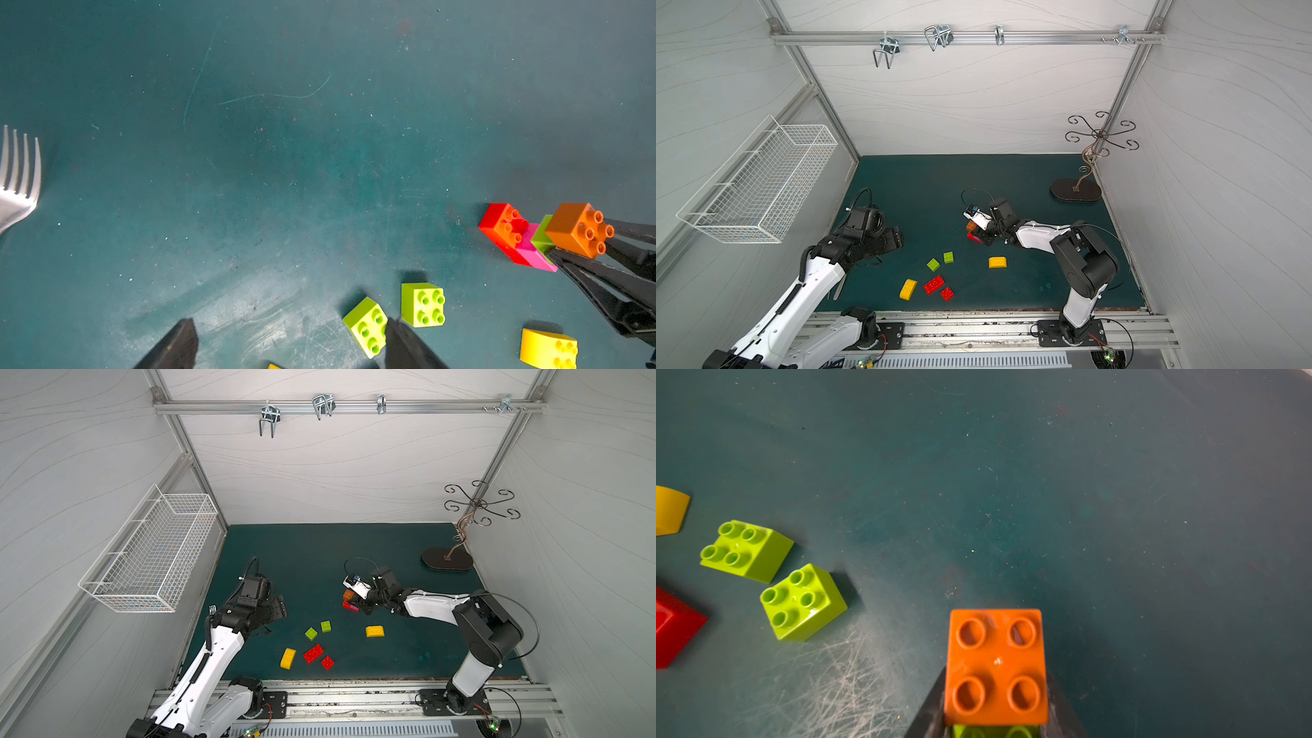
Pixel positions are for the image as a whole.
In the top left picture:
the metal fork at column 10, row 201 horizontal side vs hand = left
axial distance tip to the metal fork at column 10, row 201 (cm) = 10
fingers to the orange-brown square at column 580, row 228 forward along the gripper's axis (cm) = 11
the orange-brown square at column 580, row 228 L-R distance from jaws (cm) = 23 to the right
